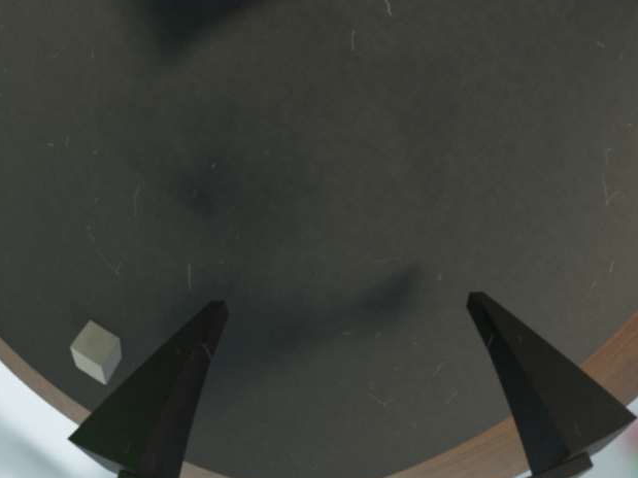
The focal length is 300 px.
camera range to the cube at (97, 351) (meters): 0.19
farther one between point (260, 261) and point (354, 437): point (354, 437)
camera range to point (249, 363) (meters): 0.21
